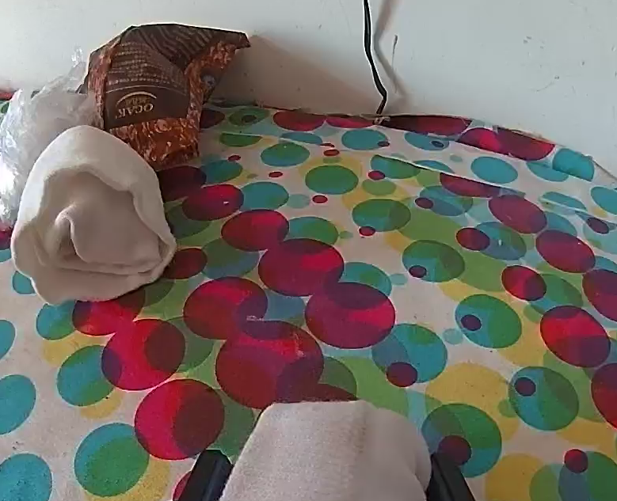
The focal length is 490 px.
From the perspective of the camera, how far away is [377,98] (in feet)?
0.895

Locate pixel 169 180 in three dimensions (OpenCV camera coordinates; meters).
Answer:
(-0.069, -0.036, 0.236)

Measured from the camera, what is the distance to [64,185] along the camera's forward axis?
0.149 metres

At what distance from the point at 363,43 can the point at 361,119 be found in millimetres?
46

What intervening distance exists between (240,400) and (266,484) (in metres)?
0.060

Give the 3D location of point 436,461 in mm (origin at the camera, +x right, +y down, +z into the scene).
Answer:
(28, 46, 98)

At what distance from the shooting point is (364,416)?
0.093 m

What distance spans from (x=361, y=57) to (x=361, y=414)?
0.724ft

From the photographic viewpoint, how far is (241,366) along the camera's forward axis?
5.94 inches

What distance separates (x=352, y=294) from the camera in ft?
0.567

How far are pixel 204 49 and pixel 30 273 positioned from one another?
172 mm

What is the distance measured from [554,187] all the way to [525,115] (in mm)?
45

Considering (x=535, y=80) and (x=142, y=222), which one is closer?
(x=142, y=222)

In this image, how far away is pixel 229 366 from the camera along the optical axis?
0.151 meters

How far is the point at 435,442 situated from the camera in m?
0.128

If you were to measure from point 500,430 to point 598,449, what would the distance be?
0.034 m

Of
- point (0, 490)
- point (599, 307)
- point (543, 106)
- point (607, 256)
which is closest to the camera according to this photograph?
point (0, 490)

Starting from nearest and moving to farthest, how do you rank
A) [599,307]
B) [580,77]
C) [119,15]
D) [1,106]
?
[599,307] → [580,77] → [119,15] → [1,106]

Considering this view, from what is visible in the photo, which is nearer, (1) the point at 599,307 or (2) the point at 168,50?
(1) the point at 599,307

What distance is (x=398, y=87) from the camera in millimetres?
264

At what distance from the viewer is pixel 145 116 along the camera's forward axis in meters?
0.217

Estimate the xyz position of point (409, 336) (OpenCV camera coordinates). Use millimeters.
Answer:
(33, 28, 158)

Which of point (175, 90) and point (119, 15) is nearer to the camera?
point (175, 90)
